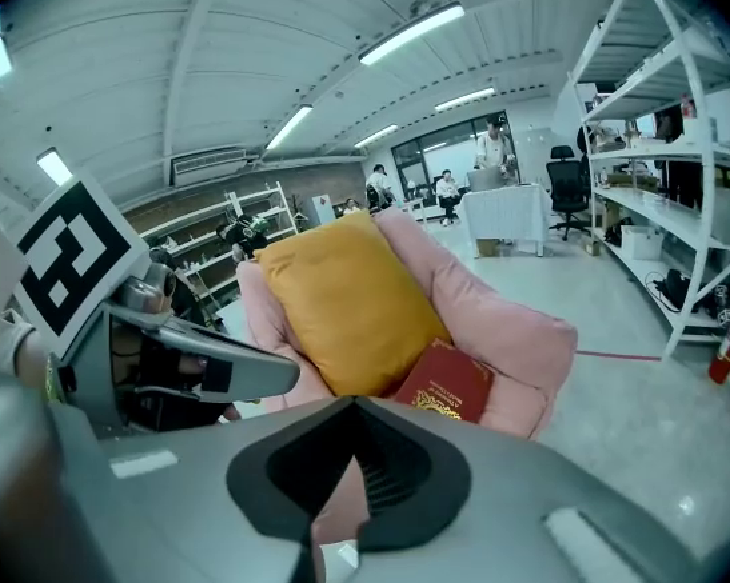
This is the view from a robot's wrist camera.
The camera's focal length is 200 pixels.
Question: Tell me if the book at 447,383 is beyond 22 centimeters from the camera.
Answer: Yes

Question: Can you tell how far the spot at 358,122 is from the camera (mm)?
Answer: 4045 millimeters

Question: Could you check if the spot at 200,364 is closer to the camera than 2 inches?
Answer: No

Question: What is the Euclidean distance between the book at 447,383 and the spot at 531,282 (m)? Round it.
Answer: 1.77 meters

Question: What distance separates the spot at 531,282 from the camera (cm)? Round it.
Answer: 152 centimeters

